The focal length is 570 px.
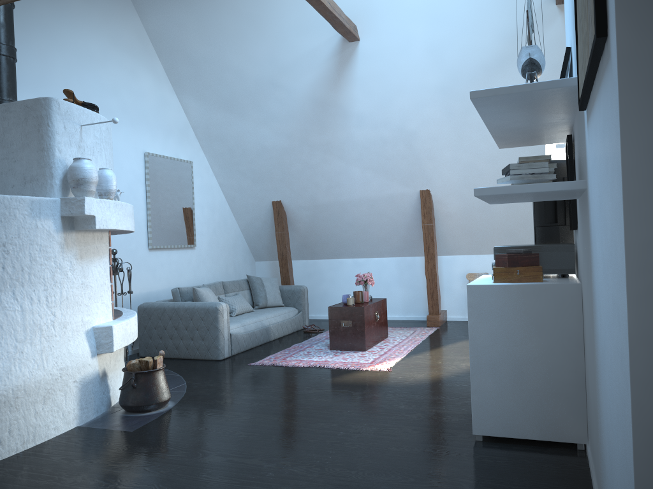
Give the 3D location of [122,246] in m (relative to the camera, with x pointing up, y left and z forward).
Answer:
(-0.02, 2.35, 6.52)

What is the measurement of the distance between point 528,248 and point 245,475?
7.09 feet

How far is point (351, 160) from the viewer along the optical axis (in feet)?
24.8

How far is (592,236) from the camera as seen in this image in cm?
222

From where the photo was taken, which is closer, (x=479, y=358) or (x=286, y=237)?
(x=479, y=358)

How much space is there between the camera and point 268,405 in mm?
4231

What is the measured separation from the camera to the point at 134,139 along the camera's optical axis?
6.77 meters

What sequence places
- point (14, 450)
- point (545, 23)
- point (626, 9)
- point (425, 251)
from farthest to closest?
1. point (425, 251)
2. point (545, 23)
3. point (14, 450)
4. point (626, 9)

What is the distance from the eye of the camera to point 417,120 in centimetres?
691

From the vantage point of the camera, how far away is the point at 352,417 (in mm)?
3870

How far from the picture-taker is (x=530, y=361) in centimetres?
320

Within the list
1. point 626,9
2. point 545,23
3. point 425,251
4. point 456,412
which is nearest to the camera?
point 626,9

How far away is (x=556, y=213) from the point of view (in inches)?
156

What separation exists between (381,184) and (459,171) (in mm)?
1063

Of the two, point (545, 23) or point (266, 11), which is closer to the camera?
point (545, 23)

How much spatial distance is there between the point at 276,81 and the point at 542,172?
5034 mm

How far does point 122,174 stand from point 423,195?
381 cm

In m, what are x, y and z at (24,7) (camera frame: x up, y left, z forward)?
(2.27, 2.88, 5.40)

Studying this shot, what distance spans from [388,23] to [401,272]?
3700 mm

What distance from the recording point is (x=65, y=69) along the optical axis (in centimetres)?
583

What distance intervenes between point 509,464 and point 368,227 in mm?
5517

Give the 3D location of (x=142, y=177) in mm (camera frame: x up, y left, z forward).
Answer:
(811, 2238, 6881)

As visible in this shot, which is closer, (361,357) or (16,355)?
(16,355)
